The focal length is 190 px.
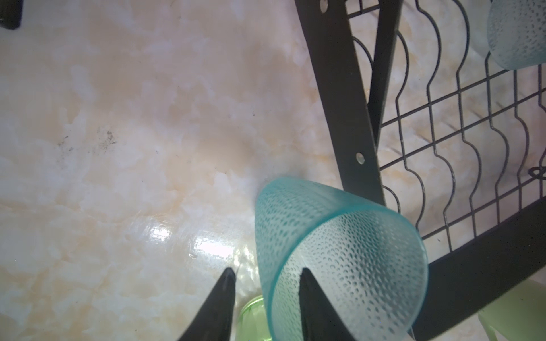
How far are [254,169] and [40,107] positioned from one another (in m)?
0.17

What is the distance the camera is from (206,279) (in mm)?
191

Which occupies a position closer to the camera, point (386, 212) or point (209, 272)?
point (386, 212)

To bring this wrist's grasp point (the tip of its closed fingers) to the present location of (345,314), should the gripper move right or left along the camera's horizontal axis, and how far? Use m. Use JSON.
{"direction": "right", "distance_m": 0.050}

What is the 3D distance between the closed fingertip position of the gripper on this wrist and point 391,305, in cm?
7.1

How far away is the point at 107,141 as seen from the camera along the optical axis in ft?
0.51

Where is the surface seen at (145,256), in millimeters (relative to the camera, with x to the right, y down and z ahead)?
(-111, 74, 176)

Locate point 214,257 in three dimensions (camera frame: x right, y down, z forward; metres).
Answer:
(-0.050, 0.081, 0.189)

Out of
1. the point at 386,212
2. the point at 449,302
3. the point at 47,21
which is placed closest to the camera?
the point at 386,212

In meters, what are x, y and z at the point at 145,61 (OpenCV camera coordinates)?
(-0.096, -0.082, 0.152)

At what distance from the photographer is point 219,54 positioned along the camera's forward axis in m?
0.16

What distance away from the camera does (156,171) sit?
6.56 inches

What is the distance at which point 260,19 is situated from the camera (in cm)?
16.3

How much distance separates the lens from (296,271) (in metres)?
0.15

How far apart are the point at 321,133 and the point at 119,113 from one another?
17.7 centimetres

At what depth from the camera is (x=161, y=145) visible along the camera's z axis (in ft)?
0.54

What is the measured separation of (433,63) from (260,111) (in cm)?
17.1

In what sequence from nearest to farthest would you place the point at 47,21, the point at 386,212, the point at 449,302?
the point at 386,212, the point at 47,21, the point at 449,302

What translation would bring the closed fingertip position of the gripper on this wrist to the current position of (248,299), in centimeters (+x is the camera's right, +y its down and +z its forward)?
(-1.8, 7.8, 11.0)

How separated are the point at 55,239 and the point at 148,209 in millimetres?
76

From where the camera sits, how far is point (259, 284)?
20.4cm

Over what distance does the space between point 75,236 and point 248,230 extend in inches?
5.85

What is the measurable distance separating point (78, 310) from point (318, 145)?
0.26 meters

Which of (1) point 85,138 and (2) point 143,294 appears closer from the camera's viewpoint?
(1) point 85,138

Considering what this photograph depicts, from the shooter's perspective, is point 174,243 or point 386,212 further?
point 174,243

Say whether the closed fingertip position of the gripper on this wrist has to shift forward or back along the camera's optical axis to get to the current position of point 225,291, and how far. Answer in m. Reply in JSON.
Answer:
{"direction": "back", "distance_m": 0.018}

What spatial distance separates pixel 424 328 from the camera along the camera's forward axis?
0.16m
